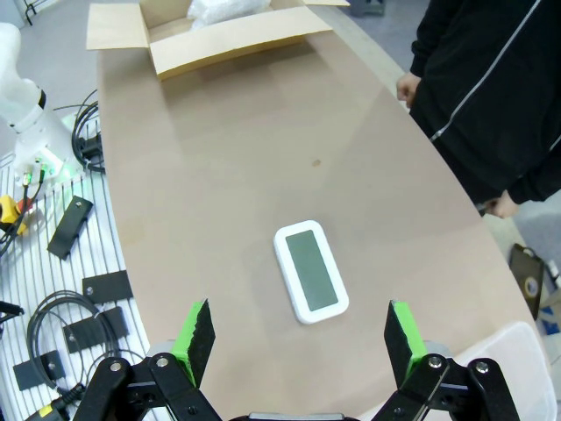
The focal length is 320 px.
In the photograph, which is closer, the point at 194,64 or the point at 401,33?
the point at 194,64

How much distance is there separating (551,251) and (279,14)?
2.00 metres

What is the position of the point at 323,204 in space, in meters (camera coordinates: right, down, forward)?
(0.070, -0.021, 0.512)

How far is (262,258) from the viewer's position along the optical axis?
1.550 ft

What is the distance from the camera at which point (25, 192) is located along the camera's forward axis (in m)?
0.59

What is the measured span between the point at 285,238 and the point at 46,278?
569 millimetres

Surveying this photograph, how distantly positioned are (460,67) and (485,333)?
498 mm

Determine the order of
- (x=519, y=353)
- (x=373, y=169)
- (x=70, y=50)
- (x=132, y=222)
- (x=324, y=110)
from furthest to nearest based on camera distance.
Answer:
(x=70, y=50) > (x=324, y=110) > (x=373, y=169) > (x=132, y=222) > (x=519, y=353)

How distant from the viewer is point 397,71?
1.93 metres

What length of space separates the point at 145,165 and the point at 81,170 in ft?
0.99

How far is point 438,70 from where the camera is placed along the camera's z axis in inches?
22.69

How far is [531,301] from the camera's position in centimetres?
131.0

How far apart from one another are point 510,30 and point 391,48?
1991mm

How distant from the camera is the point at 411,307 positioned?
446 millimetres

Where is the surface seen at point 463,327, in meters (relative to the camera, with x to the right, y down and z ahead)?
(0.293, 0.176, 0.432)

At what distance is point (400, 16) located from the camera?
91.04 inches

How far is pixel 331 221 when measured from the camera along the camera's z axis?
0.50 m

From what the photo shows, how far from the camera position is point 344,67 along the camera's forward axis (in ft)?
2.15

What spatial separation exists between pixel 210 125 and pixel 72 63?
94.52 inches

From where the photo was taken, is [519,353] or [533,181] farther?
[533,181]

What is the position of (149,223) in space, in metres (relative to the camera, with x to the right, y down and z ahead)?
(-0.213, 0.009, 0.489)

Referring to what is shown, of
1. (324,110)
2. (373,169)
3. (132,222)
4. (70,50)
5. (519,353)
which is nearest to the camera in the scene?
(519,353)

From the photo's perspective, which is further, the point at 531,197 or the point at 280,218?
the point at 531,197
